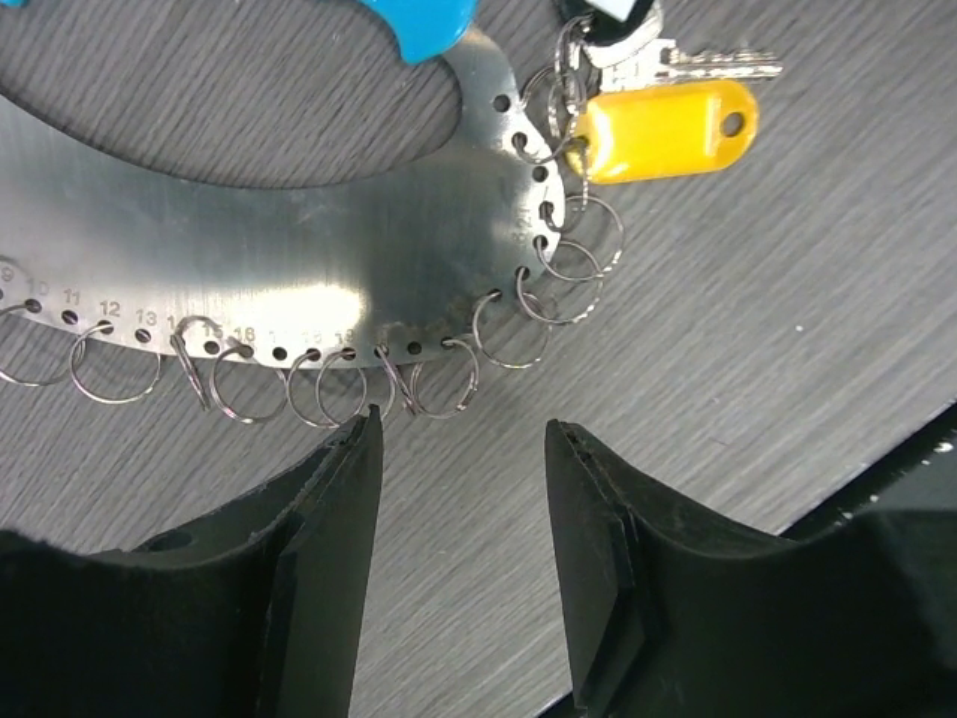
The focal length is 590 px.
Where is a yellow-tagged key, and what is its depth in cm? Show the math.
Pixel: (693, 127)
Opposite edges: (587, 141), (757, 120)
Span in the image = √((757 - 587)² + (141 - 120)²) = 171 px
True span ≈ 4.3 cm
Distance = focal length · true span / span in the image = 590 · 4.3 / 171 = 14.8 cm
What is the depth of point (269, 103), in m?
0.144
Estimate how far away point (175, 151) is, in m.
0.148
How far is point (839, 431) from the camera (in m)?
0.186
